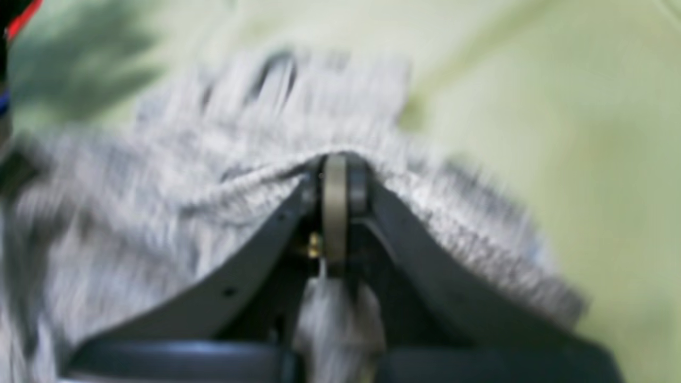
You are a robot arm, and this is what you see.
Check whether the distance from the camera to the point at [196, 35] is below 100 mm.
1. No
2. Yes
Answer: 1. No
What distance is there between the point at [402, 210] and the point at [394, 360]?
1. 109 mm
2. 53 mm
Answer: 2. 53 mm
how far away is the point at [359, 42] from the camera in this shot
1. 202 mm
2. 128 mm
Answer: 1. 202 mm
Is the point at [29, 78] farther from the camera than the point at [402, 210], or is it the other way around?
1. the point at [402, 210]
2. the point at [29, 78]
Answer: 2. the point at [29, 78]
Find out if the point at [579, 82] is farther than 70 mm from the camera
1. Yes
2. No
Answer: 1. Yes
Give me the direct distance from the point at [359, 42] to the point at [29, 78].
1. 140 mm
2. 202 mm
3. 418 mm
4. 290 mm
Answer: 4. 290 mm
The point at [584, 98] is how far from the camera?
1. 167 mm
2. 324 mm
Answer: 1. 167 mm
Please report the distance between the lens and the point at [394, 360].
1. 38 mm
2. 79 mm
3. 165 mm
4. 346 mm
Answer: 1. 38 mm
